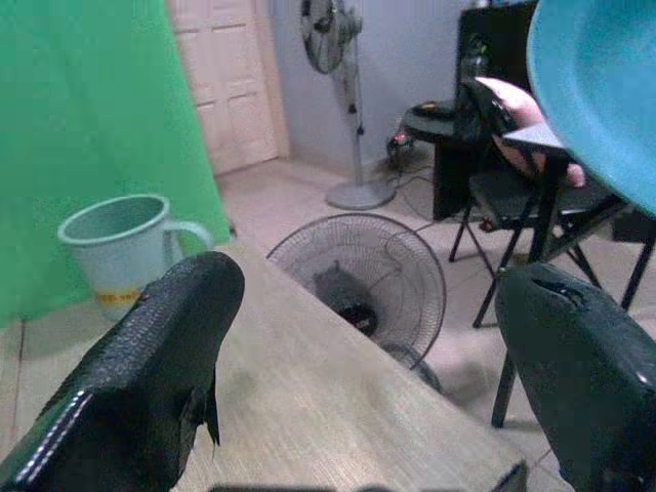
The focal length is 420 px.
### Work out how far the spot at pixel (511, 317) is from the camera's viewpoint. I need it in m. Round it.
approx. 0.09 m

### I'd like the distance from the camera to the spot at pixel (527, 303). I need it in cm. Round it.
approx. 9 cm

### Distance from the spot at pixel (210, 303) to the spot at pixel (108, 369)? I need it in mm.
approx. 25 mm

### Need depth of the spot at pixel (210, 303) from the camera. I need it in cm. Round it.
approx. 8 cm

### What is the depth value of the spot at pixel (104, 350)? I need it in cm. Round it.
approx. 6 cm

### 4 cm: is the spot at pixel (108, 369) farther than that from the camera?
yep

